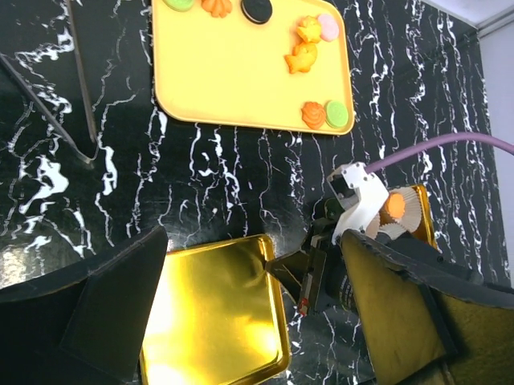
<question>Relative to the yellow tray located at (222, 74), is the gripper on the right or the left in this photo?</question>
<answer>right</answer>
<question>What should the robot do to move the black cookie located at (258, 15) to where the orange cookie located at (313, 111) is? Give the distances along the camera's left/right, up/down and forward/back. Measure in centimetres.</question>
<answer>8.1 to the right / 13.0 down / 2.3 forward</answer>
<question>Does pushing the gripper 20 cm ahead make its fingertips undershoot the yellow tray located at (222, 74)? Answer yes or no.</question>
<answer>yes</answer>
